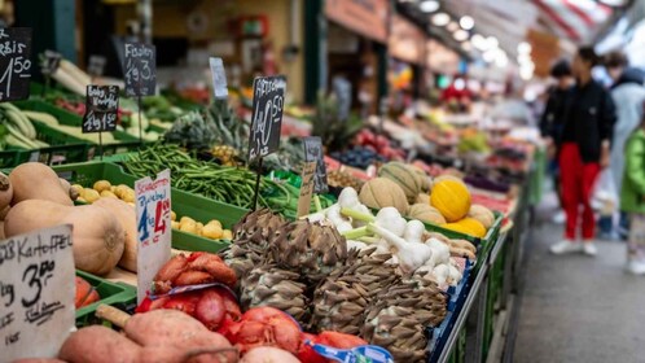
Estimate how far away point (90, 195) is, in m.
3.223
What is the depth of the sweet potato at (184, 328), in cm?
194.1
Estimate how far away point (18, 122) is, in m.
4.562
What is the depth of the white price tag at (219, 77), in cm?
426.2
